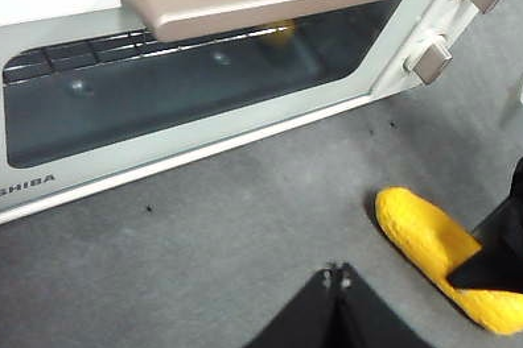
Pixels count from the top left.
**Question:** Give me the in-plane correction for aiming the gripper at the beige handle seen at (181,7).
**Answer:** Left 5.7 cm, up 4.8 cm

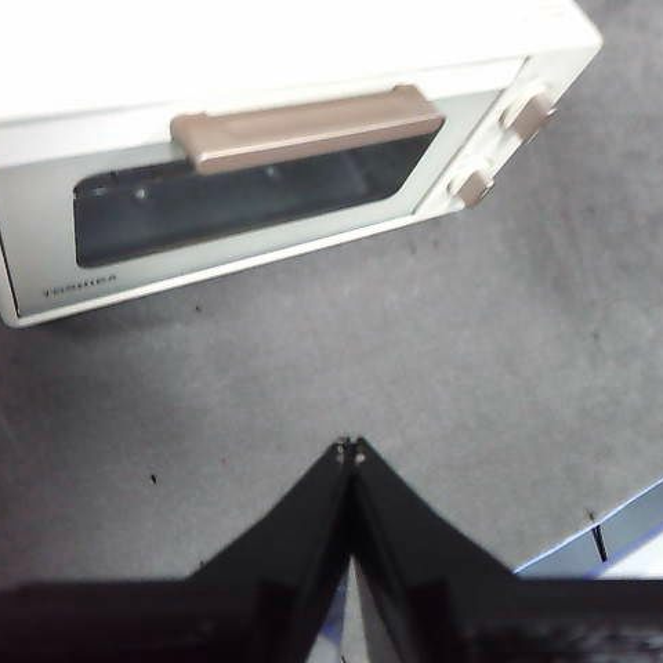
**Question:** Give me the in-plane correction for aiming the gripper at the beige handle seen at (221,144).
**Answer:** Left 5.5 cm, up 5.2 cm

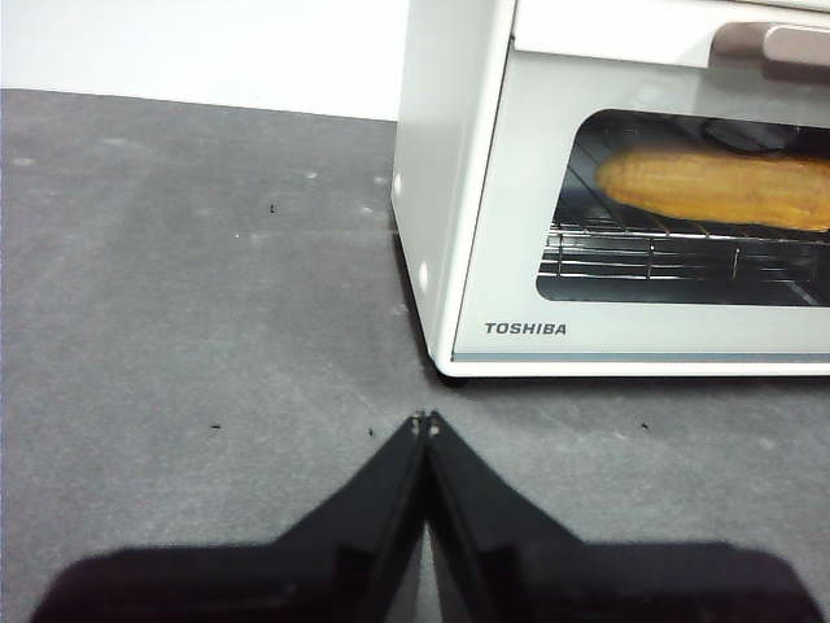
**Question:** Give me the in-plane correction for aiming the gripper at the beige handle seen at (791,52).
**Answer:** Right 11.7 cm, up 8.3 cm

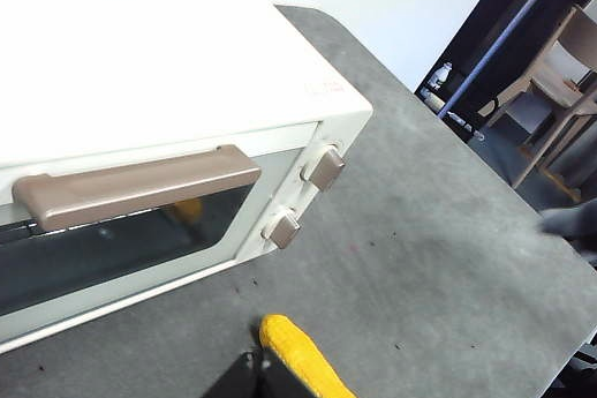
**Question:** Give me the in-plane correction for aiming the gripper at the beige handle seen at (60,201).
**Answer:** Left 8.8 cm, up 1.4 cm

